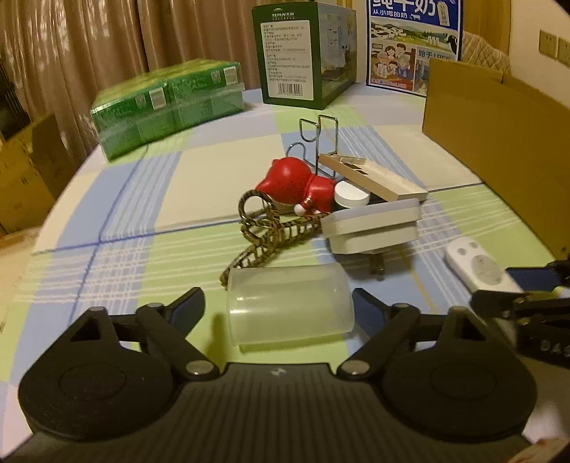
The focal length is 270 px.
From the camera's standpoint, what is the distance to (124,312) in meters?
0.18

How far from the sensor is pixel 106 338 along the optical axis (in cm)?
6.4

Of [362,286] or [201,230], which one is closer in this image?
[362,286]

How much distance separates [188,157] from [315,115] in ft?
0.73

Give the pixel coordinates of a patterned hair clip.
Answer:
(264,232)

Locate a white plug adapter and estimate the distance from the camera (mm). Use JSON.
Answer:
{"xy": [372, 228], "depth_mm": 161}

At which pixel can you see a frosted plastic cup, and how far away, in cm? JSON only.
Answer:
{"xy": [289, 306], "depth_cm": 14.6}

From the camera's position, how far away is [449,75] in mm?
256

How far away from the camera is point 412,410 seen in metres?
0.04

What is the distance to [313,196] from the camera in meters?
0.23

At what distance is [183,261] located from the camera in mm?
214

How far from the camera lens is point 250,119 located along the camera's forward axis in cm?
42.4

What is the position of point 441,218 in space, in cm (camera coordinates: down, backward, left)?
(-0.9, -22.7, -16.0)

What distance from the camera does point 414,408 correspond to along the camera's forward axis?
0.139 ft

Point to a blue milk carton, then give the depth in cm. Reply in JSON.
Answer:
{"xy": [413, 46], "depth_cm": 43.7}

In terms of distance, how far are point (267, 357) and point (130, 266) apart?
14.8 centimetres

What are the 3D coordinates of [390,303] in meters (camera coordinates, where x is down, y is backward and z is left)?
(0.053, -0.169, -0.078)

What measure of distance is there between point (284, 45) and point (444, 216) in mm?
370

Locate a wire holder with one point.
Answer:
(315, 137)

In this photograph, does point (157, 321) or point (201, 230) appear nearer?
point (157, 321)

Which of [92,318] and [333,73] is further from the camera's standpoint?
[333,73]

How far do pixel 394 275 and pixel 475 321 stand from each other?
117 mm

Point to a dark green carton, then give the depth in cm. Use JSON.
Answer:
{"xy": [303, 53], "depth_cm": 37.7}
